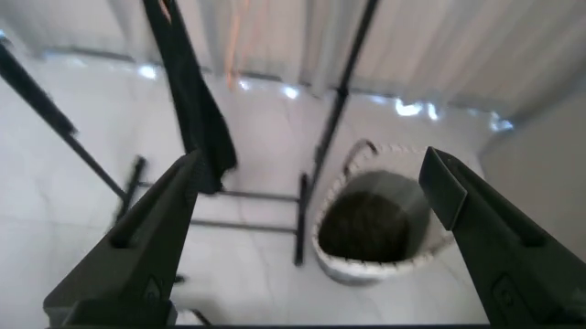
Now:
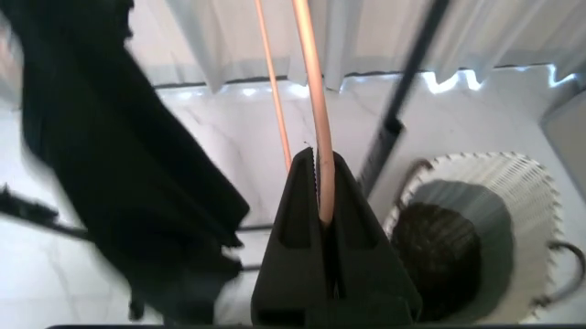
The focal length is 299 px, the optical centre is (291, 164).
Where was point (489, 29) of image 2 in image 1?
[447, 71]
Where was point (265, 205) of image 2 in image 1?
[241, 177]
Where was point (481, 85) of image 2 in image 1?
[438, 117]
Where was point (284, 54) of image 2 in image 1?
[282, 59]
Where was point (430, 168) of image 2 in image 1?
[375, 151]
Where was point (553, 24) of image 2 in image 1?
[496, 78]
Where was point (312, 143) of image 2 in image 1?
[291, 136]
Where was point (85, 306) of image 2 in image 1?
[65, 233]
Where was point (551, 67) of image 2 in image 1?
[495, 115]
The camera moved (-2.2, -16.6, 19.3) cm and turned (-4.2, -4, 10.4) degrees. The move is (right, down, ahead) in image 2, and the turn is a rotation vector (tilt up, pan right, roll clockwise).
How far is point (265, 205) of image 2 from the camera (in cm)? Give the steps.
In image 1: (241, 177)
Lens distortion: small
Without the rotation = (241, 177) rotated by (4.2, 4, -10.4) degrees = (263, 162)
Shift in y = 162 - 205 = -43 px
Pixels from centre = 162 - 164 = -2 px
Depth = (focal length × move down - pixels from centre × move ahead) / shift = (299 × (-16.6) - (-2) × 19.3) / (-43) = (-4963.4 - (-38.6)) / (-43) = -4924.8 / (-43) = 114.5 cm
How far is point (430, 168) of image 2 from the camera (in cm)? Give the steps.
In image 1: (375, 151)
Lens distortion: small
Without the rotation = (375, 151) rotated by (4.2, 4, -10.4) degrees = (393, 111)
Shift in y = 111 - 168 = -57 px
Pixels from centre = 111 - 164 = -53 px
Depth = (focal length × move down - pixels from centre × move ahead) / shift = (299 × (-16.6) - (-53) × 19.3) / (-57) = (-4963.4 - (-1022.9)) / (-57) = -3940.5 / (-57) = 69.1 cm
